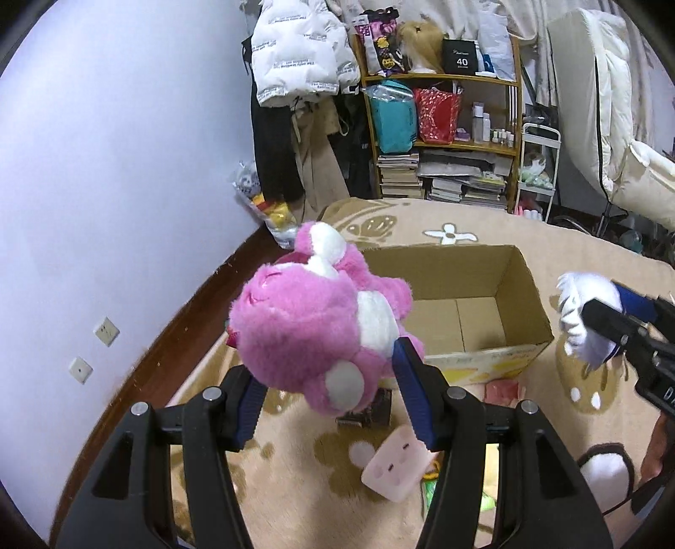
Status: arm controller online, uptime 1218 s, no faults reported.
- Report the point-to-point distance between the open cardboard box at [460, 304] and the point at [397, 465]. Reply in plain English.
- About 25.4 centimetres, straight-line.
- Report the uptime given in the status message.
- The uptime is 1218 s.
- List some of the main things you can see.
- Plush toy, cardboard box, shelves, hanging clothes, patterned blanket, gripper
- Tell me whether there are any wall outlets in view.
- Yes, there are outlets on the wall at the left.
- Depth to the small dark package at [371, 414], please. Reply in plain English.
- 26.5 centimetres from the camera.
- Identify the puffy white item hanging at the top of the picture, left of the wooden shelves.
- It is a white puffer jacket with dark lettering on it.
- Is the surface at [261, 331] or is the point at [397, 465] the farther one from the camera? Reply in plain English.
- The point at [397, 465] is farther.
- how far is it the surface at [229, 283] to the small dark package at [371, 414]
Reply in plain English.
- My estimate is 113.0 centimetres.
